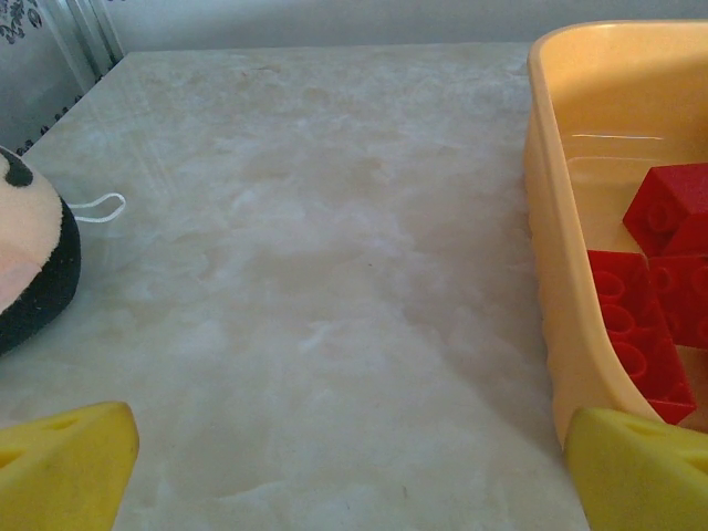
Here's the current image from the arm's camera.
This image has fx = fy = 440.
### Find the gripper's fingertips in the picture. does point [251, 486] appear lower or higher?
Lower

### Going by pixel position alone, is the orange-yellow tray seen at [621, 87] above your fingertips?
Yes

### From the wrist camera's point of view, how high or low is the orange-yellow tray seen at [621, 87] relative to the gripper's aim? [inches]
2.3 inches up

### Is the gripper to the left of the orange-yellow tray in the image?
Yes

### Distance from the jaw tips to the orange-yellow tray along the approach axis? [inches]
6.7 inches

